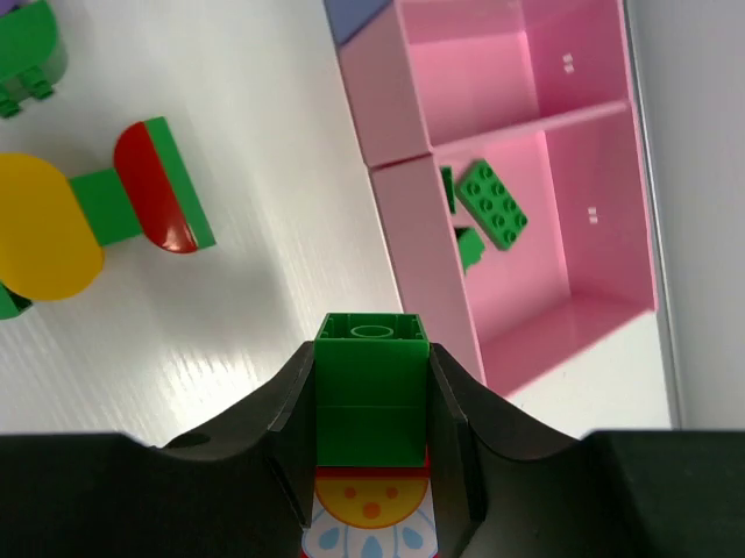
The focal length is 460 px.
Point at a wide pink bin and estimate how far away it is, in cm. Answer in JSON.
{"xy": [518, 86], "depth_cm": 34.3}
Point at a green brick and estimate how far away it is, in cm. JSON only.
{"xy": [357, 436], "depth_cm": 12.5}
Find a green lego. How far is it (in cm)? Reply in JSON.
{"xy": [482, 192], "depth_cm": 32.3}
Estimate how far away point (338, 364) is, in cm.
12.3
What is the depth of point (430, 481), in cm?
12.7
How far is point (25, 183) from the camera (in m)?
0.19
